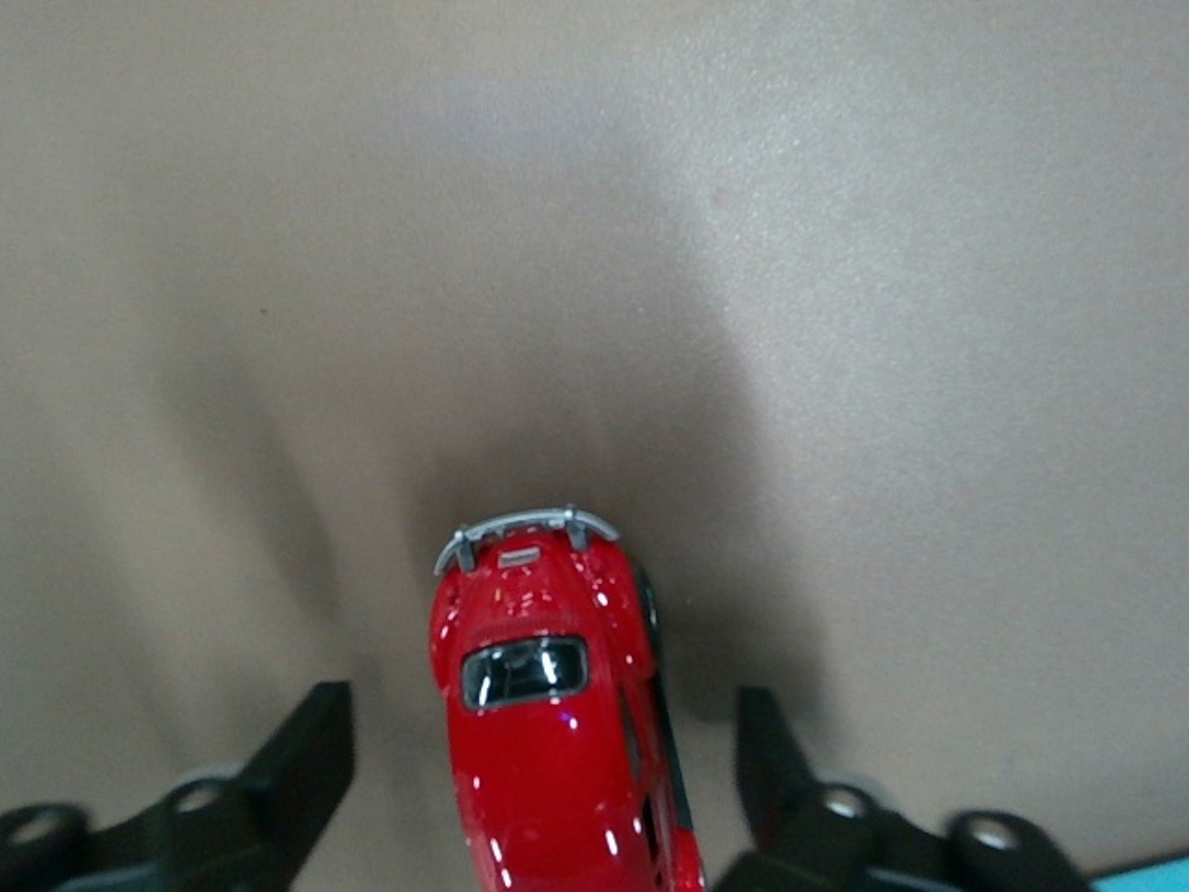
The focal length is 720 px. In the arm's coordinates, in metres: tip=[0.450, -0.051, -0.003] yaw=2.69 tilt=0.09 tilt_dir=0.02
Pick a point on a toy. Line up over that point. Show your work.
Toy: pixel (543, 627)
Spot straight below the gripper: (551, 710)
Gap right in the picture: about 0.004 m
Gap up in the picture: about 0.035 m
Picture right, in the arm's axes = (cos(yaw), sin(yaw)) = (cos(2.69), sin(2.69)) = (-0.900, 0.436)
Picture up, in the arm's axes = (-sin(yaw), cos(yaw)) = (-0.436, -0.900)
Move = gap right * picture right + gap up * picture up = 0.004 * (-0.900, 0.436) + 0.035 * (-0.436, -0.900) = (-0.019, -0.030) m
New position = tip + move = (0.450, -0.051) + (-0.019, -0.030) = (0.431, -0.081) m
Distance to move = sqrt((-0.019)^2 + (-0.030)^2) = 0.036 m
Lined up before the move (within 0.02 m)? 0.036 >= 0.02, so no
